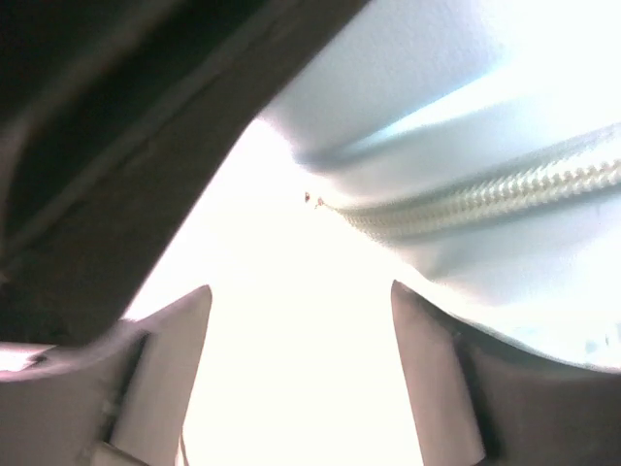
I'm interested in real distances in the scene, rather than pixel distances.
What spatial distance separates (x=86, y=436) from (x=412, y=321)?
0.087 m

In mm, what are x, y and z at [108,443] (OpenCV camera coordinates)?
(-41, 42, 76)

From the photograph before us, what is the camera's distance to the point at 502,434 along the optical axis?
63mm

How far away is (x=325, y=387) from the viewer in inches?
11.20

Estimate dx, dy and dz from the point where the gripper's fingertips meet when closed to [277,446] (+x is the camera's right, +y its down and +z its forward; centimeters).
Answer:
(-2.1, 14.2, 14.3)

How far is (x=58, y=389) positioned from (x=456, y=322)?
0.279 ft

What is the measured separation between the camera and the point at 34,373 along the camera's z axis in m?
0.063

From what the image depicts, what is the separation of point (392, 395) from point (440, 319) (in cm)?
15.9

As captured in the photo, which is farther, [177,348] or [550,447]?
[177,348]

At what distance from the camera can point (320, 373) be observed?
0.971ft

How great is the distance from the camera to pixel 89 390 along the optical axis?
0.070 m

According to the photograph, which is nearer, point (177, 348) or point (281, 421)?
point (177, 348)

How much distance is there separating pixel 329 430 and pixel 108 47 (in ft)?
0.902

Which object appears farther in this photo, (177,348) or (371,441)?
(371,441)

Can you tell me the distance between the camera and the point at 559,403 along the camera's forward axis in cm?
4.8

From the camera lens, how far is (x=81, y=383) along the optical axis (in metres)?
0.068

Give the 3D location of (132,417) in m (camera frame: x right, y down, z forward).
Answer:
(-0.041, 0.041, 0.086)

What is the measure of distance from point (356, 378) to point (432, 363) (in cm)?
18.0

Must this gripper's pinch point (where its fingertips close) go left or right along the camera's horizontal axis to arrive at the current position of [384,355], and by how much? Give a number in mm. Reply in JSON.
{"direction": "right", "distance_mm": 54}

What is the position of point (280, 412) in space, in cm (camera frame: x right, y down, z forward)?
(-2.5, 14.2, 30.9)

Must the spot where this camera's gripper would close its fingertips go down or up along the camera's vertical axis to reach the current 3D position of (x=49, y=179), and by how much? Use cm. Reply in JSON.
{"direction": "up", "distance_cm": 2.4}

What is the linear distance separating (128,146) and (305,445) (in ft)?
0.933

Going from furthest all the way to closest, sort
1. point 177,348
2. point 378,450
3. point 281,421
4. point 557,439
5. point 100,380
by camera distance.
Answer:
point 281,421 > point 378,450 > point 177,348 > point 100,380 > point 557,439

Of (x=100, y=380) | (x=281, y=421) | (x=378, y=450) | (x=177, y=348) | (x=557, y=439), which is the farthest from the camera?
(x=281, y=421)

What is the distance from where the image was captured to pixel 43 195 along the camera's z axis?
3.6 cm

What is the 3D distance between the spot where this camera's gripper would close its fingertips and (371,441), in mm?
140

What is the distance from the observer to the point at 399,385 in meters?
0.236
